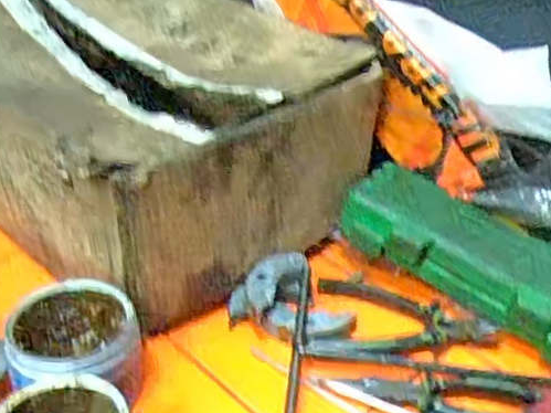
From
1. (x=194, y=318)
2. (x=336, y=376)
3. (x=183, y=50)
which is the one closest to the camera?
(x=336, y=376)

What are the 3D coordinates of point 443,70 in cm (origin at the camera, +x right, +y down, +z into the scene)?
(16.8, -13.6, 69.3)

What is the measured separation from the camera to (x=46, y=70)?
0.768 meters

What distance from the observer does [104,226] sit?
590 mm

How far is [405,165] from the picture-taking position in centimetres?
77.0

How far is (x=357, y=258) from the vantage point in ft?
2.473

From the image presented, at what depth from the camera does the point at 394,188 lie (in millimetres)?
727

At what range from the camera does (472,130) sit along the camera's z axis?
0.687 m

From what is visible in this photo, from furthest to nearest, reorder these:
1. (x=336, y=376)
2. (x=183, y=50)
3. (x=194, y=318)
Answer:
(x=183, y=50)
(x=194, y=318)
(x=336, y=376)

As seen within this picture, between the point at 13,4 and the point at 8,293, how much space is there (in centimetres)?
38.0

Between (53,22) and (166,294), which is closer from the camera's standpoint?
(166,294)

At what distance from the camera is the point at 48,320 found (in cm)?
60.5

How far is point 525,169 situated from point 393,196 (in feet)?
0.430

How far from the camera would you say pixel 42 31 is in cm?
87.0

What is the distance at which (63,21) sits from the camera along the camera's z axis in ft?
3.009

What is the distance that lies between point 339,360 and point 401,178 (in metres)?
0.225

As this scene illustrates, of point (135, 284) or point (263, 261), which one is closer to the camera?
point (135, 284)

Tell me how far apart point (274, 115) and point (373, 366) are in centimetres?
25.9

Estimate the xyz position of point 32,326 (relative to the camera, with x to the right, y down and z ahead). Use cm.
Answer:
(-20.9, 10.3, 60.4)

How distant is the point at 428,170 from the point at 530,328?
0.684 ft

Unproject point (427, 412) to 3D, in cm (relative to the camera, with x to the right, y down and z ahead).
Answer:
(12.6, 17.1, 57.3)

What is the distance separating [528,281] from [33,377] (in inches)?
16.91
